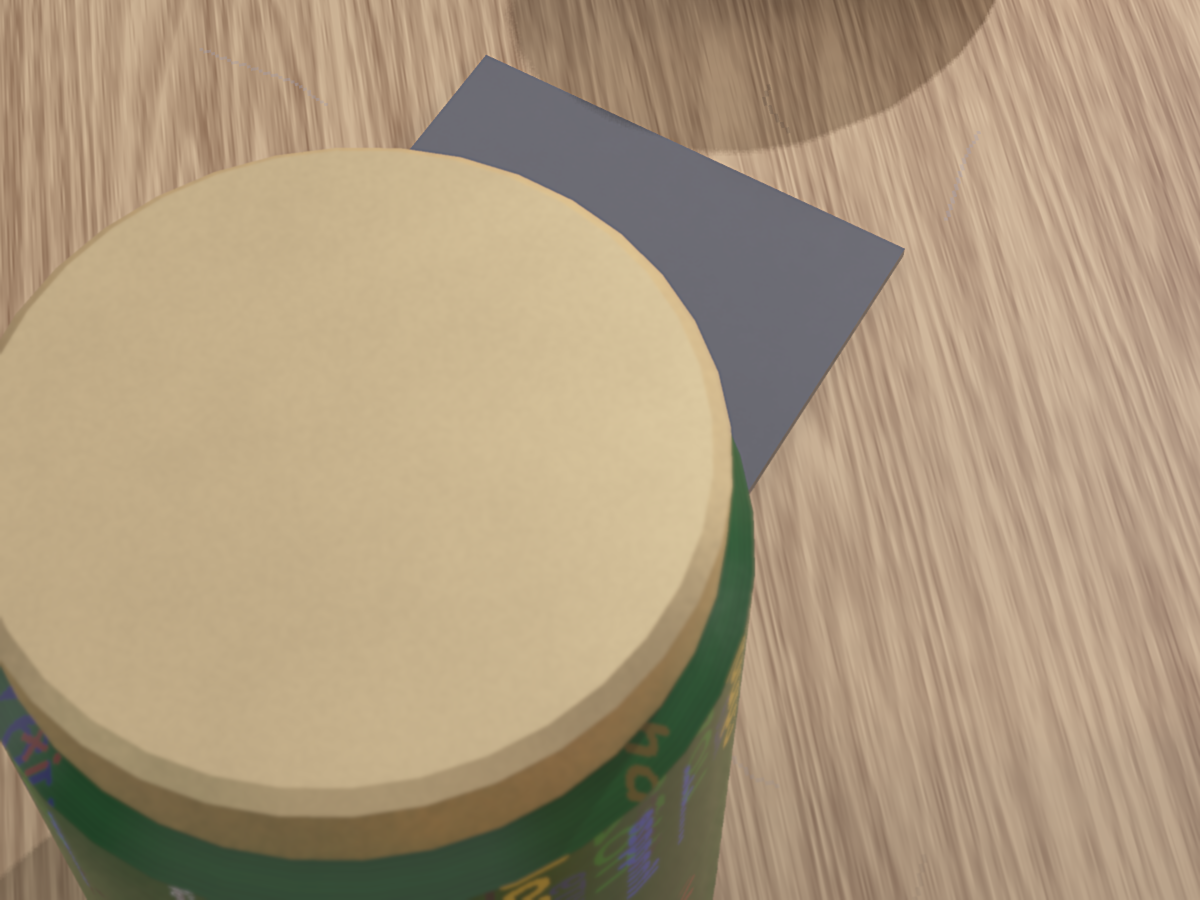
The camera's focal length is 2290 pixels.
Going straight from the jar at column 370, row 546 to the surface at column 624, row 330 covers 36 millimeters.
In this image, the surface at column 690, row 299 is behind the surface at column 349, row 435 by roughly 153 millimeters.
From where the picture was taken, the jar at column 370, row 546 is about 225 millimeters away.
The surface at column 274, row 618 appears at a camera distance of 221 millimeters.
